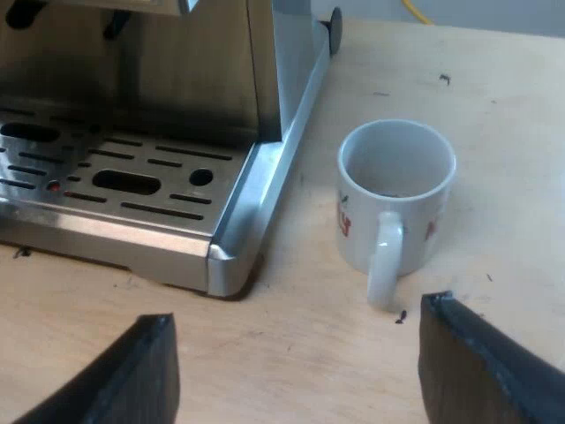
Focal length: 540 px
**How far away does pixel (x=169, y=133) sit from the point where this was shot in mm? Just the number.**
460

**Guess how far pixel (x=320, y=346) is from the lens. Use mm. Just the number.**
393

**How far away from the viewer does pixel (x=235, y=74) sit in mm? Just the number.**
416

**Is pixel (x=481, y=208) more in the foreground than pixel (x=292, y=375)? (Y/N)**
N.

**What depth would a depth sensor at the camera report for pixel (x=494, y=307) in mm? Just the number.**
408

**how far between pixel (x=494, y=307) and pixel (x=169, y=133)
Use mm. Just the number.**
296

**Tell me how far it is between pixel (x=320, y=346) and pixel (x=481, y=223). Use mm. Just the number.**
179

